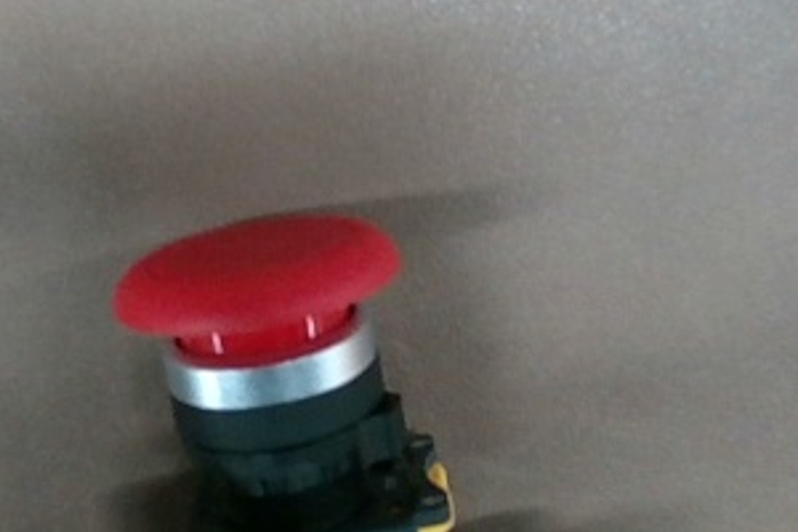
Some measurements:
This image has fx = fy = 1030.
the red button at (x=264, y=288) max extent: 3.9 centimetres
